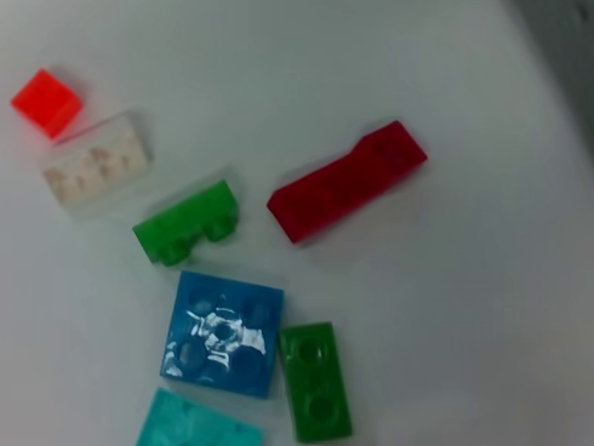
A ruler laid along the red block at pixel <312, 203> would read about 5.0 cm.
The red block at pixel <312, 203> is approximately 1.6 cm in width.
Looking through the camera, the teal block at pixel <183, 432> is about 20.3 cm away.
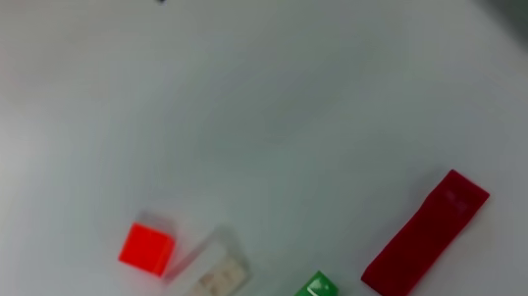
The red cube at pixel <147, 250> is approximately 1.8 cm in width.
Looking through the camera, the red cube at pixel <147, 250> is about 21.9 cm away.
